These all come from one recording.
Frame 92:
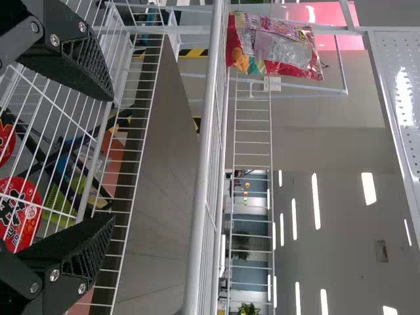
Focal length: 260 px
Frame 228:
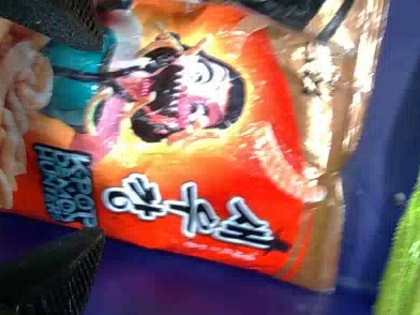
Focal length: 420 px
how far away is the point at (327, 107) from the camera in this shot 0.6 feet, roughly.
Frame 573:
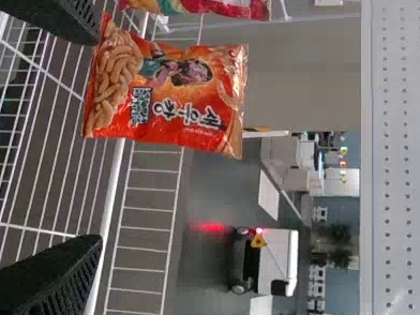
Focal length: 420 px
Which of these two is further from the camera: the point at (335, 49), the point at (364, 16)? It would be the point at (335, 49).
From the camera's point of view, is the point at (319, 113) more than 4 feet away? Yes
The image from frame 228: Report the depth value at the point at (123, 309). The camera is 0.7 feet from the point at (123, 309).
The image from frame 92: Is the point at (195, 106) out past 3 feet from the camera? Yes
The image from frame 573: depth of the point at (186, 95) Estimated at 1.9 feet.
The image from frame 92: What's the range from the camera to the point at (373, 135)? 5.5 feet or so.
